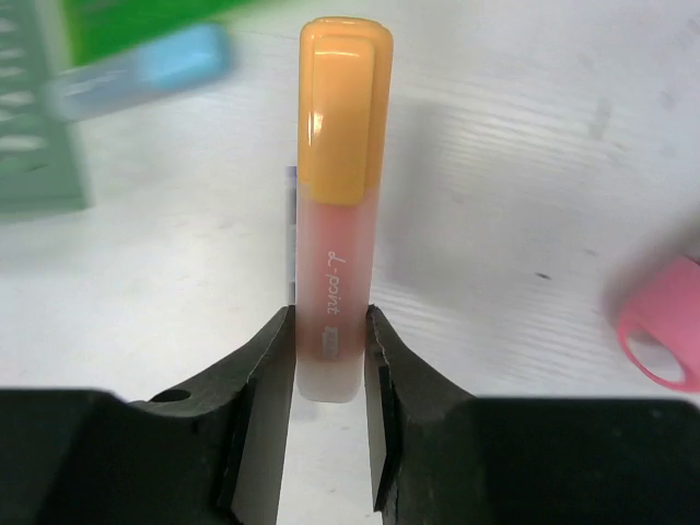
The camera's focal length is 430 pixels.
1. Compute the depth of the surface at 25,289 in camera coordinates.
29.6 centimetres
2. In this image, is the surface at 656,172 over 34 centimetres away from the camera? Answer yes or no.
no
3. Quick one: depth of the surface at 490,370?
20.8 centimetres
